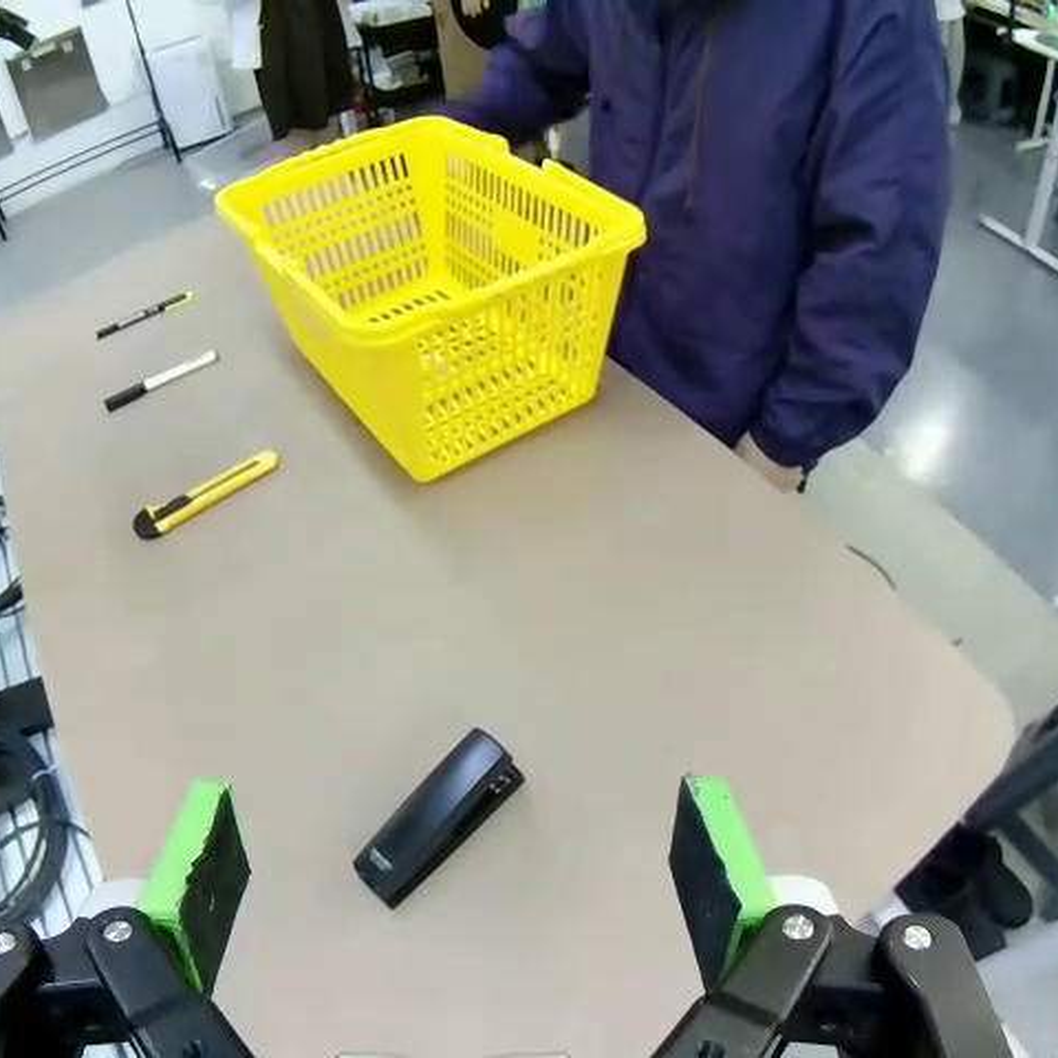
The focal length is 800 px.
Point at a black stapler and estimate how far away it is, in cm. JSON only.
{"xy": [474, 776], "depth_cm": 45.0}
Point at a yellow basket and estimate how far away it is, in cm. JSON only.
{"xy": [444, 274], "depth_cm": 85.9}
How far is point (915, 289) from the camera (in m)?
0.574
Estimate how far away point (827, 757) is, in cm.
47.4
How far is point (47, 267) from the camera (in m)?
3.017
